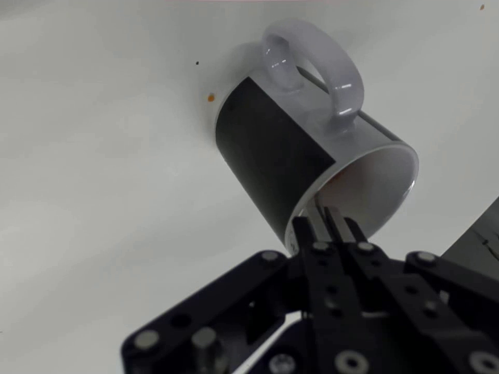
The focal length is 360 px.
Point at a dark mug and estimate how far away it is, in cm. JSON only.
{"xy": [306, 149], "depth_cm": 18.0}
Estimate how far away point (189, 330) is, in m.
0.087
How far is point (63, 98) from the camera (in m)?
0.185
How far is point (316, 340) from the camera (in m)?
0.077
